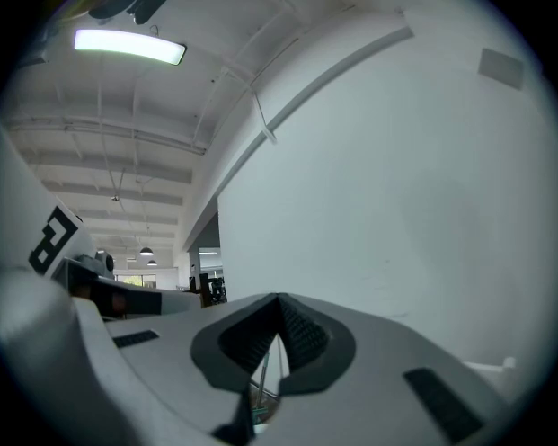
**Compared with the point at 282,290, is the point at 358,216 farther from the camera? Yes or no?**
no

**Check whether the distance from the camera to the point at 173,163 is below 500 cm. Yes or no?**
yes

**Distance from camera to the point at 307,216: does it exceed 28 cm? Yes or no?**
yes

**Looking at this photo, what's the depth of the point at 229,193 (cm)? Answer in a sentence.**
Relative to the camera, the point at 229,193 sits at a depth of 132.9 cm.

